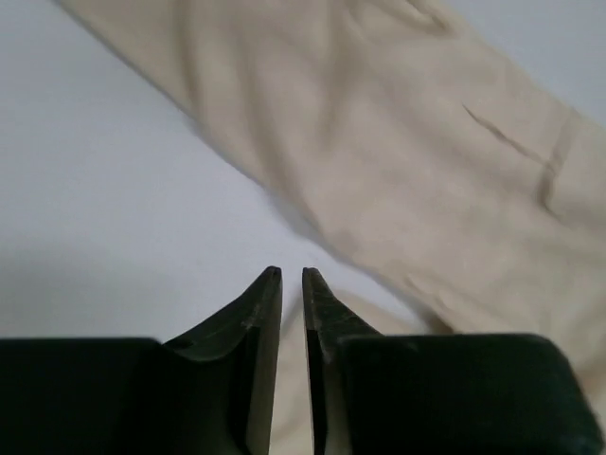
### Does the point at 346,189 lie farther from the camera than the point at 481,209?
No.

### Does the point at 58,144 lie farther from the camera than the point at 298,103?
No.

### Does the point at 265,318 lie farther from the camera than the point at 222,14?
No.

### the depth at the point at 79,314?
292 mm.

### I'm wondering how far the point at 58,144 is from the point at 265,318.
264 mm.

### If you stretched a string from the point at 481,209 straight to the point at 222,14, how long would it be?
310 mm.

### Distance of the point at 79,314 relative to the point at 346,189?
243 mm.

